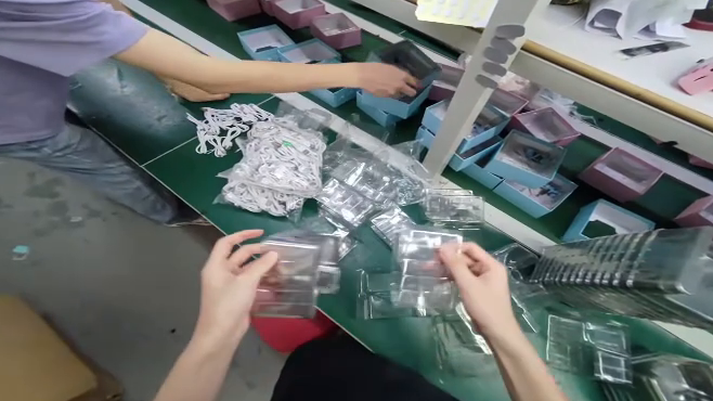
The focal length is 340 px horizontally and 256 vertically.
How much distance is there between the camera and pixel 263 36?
1007 millimetres

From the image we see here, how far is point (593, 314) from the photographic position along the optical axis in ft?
2.052

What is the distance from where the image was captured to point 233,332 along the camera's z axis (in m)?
0.346

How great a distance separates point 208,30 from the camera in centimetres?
127.7

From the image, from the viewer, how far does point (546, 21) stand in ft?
1.263

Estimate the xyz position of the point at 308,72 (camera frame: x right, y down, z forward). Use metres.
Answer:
(-0.084, -0.297, 0.579)

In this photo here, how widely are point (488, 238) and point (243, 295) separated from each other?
1.793 feet

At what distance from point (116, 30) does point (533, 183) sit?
797mm

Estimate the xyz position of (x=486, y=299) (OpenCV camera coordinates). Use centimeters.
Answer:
(12.8, 12.8, 34.1)

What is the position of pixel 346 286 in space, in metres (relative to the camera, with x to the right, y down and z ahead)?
(-0.017, 0.203, 0.640)

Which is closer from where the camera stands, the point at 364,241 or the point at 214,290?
the point at 214,290

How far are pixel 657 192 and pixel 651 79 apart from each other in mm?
671

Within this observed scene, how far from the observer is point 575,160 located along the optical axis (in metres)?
0.858

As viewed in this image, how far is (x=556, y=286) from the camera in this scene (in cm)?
59.5

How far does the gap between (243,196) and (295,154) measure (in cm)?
16.2

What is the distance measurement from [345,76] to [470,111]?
254 millimetres

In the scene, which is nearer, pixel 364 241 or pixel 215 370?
pixel 215 370

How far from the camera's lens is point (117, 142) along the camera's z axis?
928mm

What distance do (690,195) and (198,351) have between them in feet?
3.707

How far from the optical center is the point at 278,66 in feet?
1.828
